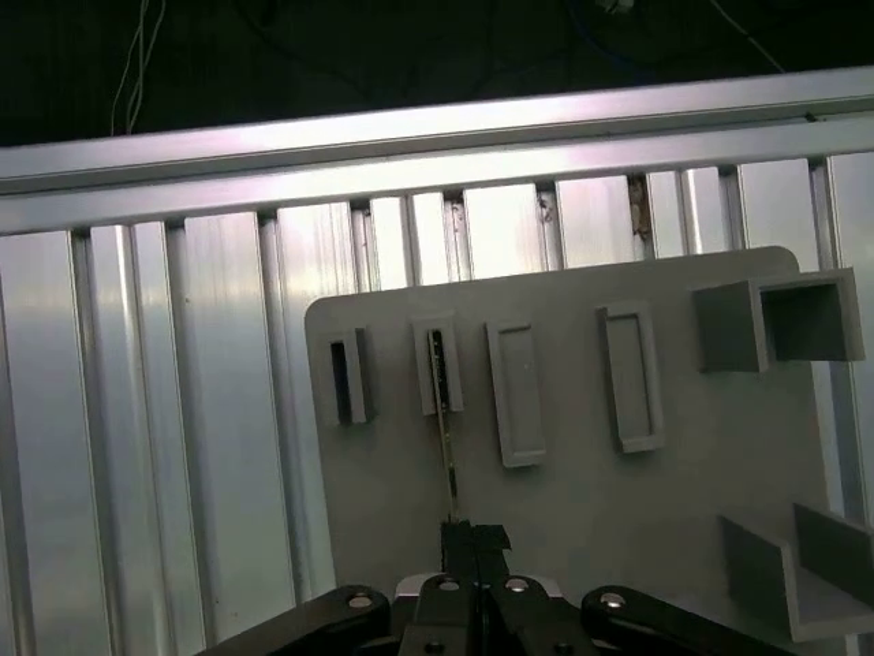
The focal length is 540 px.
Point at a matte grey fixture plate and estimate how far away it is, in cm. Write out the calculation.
Pixel: (596, 515)
Endpoints: (322, 471), (815, 413)
Size in the image = sqrt((815 - 322)^2 + (471 - 413)^2) = 496 px
True size: about 20.7 cm
Distance = focal length * true size / size in the image = 540 * 20.7 / 496 = 22.5 cm
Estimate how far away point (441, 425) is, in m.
0.213
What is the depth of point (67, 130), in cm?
107.0
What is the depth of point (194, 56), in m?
1.077
